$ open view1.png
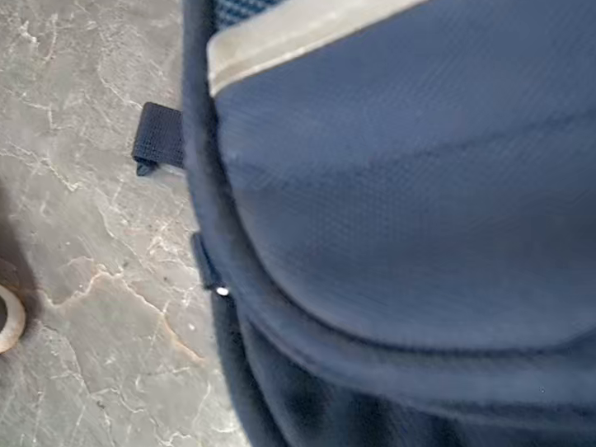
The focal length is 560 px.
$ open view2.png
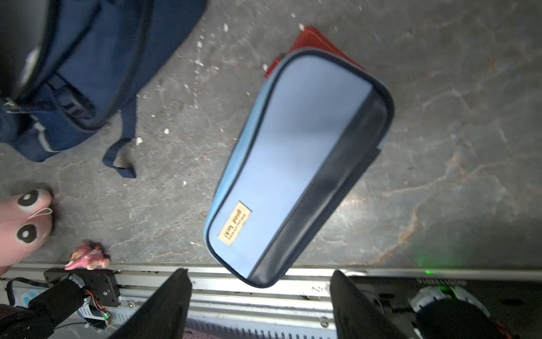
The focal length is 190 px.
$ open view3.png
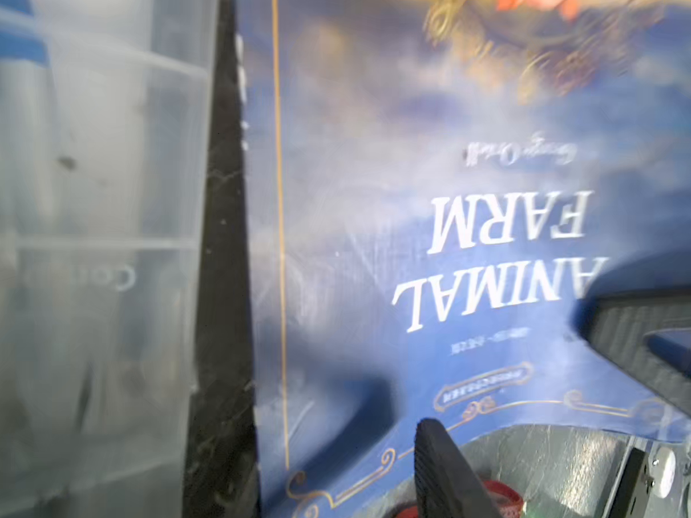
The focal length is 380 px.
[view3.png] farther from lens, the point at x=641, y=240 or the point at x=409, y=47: The point at x=641, y=240
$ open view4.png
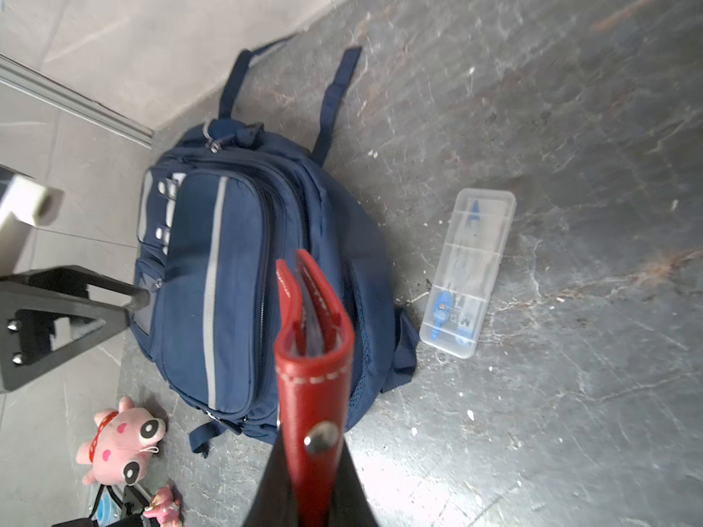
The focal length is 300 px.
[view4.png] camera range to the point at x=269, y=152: 307 mm
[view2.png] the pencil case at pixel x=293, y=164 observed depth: 183 mm
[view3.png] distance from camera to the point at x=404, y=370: 97 mm
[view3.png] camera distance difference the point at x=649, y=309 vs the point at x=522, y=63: 20 mm
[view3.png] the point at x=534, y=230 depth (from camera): 98 mm
